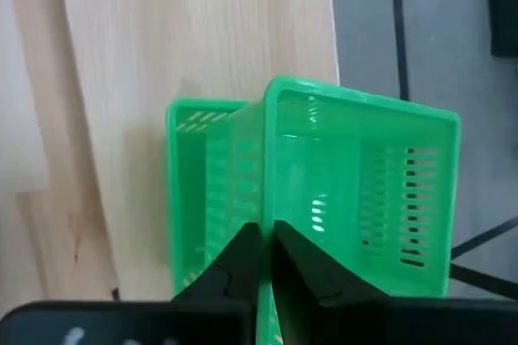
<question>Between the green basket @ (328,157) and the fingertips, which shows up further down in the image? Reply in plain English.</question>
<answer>In the image, the fingertips appear further down.</answer>
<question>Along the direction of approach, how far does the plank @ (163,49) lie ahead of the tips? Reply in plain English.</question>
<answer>Ignoring sideways offset, the plank @ (163,49) is ahead of the fingertips along the gripper's pointing direction by 5 inches.</answer>
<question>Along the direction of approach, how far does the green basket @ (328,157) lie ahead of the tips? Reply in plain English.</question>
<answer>Ignoring sideways offset, the green basket is ahead of the fingertips along the gripper's pointing direction by 4 inches.</answer>
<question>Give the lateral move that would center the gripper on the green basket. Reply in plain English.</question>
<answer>Seen from the wrist camera, the green basket is offset from the fingertips by 2 inches to the right.</answer>
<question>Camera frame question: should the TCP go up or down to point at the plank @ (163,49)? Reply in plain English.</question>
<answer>For the fingers to point right at the plank @ (163,49), the wrist-cam view says move up.</answer>
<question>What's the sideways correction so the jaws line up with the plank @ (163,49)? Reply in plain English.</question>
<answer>The left/right gap between the gripper fingers and the plank @ (163,49) measures 2 inches to the left.</answer>
